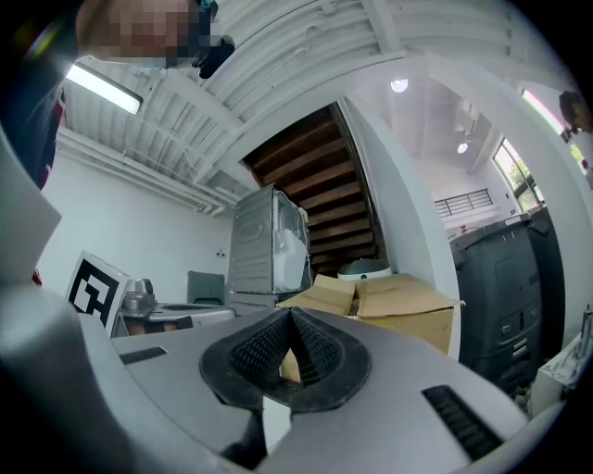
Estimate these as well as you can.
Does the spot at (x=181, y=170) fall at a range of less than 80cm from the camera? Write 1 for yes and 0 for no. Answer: 0
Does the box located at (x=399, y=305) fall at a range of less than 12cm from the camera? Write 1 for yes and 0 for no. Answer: 0
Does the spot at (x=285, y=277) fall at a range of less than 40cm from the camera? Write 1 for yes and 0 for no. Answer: 0
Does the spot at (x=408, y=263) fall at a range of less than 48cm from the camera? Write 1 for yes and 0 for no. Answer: 0
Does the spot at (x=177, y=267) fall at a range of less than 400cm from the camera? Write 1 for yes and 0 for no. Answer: 1
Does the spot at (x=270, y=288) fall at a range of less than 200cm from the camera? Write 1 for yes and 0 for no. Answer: 1
